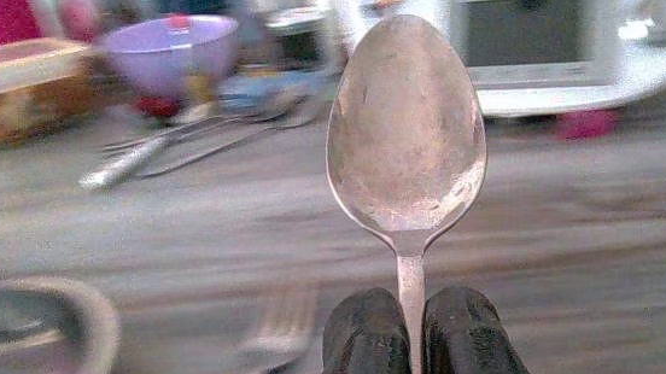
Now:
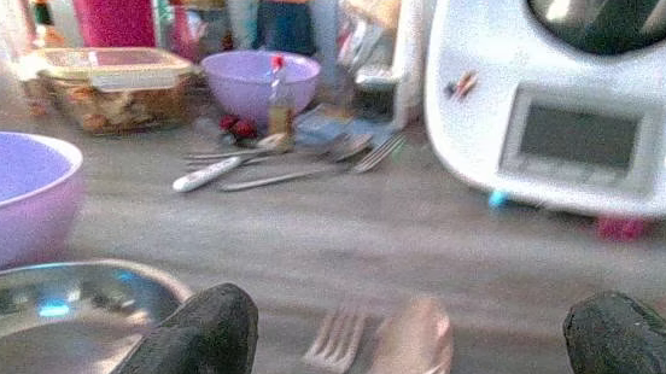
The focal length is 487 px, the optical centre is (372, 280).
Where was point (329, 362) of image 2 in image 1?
[282, 344]
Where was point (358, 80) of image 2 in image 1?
[278, 24]
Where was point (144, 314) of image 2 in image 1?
[52, 333]
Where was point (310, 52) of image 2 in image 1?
[221, 9]
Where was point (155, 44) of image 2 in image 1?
[41, 33]
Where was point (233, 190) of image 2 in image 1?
[157, 174]
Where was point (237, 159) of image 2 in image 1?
[159, 141]
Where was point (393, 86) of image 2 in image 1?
[320, 22]
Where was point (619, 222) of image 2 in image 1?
[584, 117]
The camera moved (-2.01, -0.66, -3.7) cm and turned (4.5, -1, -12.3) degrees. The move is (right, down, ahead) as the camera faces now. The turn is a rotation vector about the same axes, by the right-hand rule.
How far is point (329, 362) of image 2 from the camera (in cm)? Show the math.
Match in image 1: (282, 344)
Lens distortion: small
Corrected for the turn = (282, 344) rotated by (-4.5, 1, 12.3) degrees = (274, 363)
Disparity in x = 274 − 329 = -55 px
Pixels from centre = 274 − 372 = -98 px
Depth = (focal length × move right − pixels from centre × move ahead) ÷ disparity = (487 × (-2.01) − (-98) × (-3.7)) ÷ (-55) = (-978.87 − 362.6) ÷ (-55) = -1341.47 ÷ (-55) = 24.4 cm
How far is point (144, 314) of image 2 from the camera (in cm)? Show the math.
Match in image 1: (52, 333)
Lens distortion: small
Corrected for the turn = (52, 333) rotated by (-4.5, 1, 12.3) degrees = (54, 302)
Disparity in x = 54 − 144 = -90 px
Pixels from centre = 54 − 372 = -318 px
Depth = (focal length × move right − pixels from centre × move ahead) ÷ disparity = (487 × (-2.01) − (-318) × (-3.7)) ÷ (-90) = (-978.87 − 1176.6) ÷ (-90) = -2155.47 ÷ (-90) = 23.9 cm
